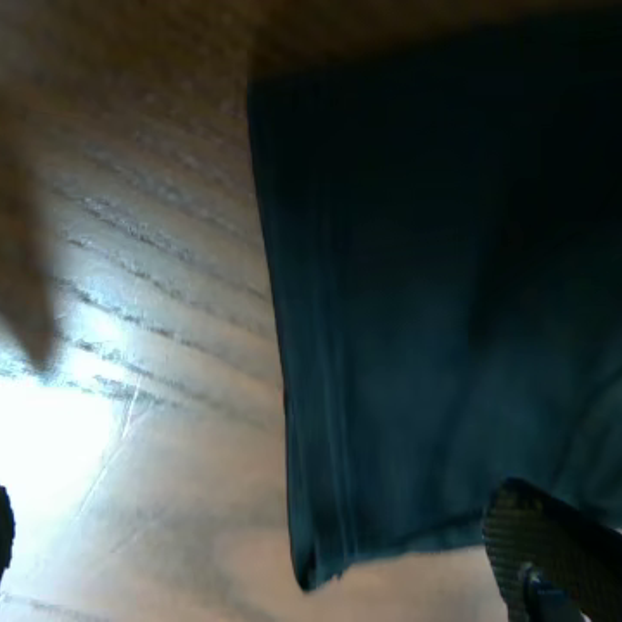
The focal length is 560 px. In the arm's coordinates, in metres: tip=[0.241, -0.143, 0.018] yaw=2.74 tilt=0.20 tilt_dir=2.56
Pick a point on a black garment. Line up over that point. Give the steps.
Black garment: at (529, 178)
Where the gripper would land: (220, 400)
Gap right in the image ≈ 0.060 m
Gap up in the image ≈ 0.047 m
Image right, in the arm's axes = (cos(yaw), sin(yaw)) = (cos(2.74), sin(2.74)) = (-0.920, 0.391)
Image up, in the arm's axes = (-sin(yaw), cos(yaw)) = (-0.391, -0.920)
Move = gap right × image right + gap up × image up = 0.060 × (-0.920, 0.391) + 0.047 × (-0.391, -0.920) = (-0.074, -0.020) m
Target = tip + move = (0.241, -0.143) + (-0.074, -0.020) = (0.167, -0.163) m
Distance to move = √((-0.074)² + (-0.020)²) = 0.077 m
Lined up already (within 0.02 m)? 0.077 ≥ 0.02, so no
